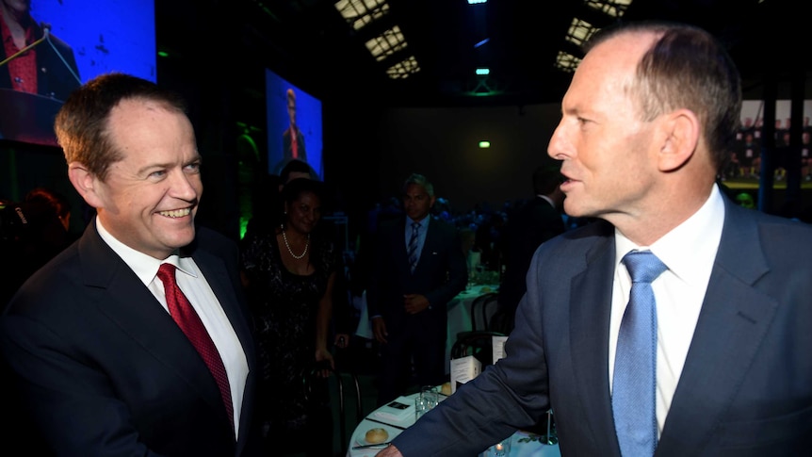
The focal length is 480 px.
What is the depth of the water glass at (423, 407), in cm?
206.8
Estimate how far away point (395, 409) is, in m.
2.213
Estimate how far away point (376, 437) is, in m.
1.915
